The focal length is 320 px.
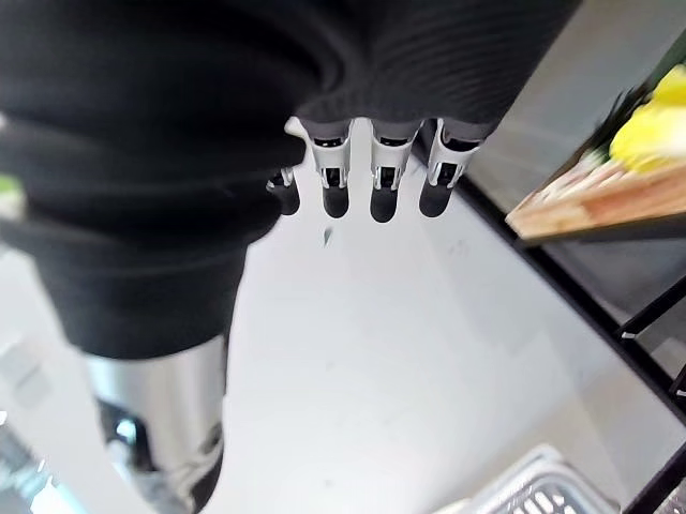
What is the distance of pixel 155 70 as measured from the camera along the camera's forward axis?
0.147 feet

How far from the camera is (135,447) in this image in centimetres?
6.2

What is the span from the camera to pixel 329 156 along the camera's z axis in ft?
0.513

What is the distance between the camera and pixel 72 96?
1.79 inches

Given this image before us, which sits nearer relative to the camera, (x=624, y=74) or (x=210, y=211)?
(x=210, y=211)

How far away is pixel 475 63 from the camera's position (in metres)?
0.063

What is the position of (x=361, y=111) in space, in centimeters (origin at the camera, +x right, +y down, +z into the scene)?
(0.7, -3.9, 8.0)

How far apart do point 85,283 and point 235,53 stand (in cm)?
4.4

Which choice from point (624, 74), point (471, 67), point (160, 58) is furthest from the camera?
point (624, 74)

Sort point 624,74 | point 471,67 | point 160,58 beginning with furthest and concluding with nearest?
point 624,74
point 471,67
point 160,58

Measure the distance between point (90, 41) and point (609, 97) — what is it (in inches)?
12.75

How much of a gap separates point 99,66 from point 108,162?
1.3cm

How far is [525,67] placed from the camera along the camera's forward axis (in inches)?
2.57

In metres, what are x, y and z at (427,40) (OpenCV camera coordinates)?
(0.017, -0.043, 0.060)

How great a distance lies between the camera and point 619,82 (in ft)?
0.782

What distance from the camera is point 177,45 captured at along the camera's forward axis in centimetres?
4.4

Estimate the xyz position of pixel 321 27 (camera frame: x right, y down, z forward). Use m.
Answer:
(-0.002, -0.041, 0.054)

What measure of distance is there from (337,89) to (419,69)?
1.7 centimetres

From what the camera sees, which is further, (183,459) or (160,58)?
(183,459)

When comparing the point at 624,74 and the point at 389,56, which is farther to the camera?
the point at 624,74

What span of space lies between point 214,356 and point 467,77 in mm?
76

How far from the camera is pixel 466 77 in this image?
0.066 m

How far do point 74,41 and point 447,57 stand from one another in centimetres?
6.1
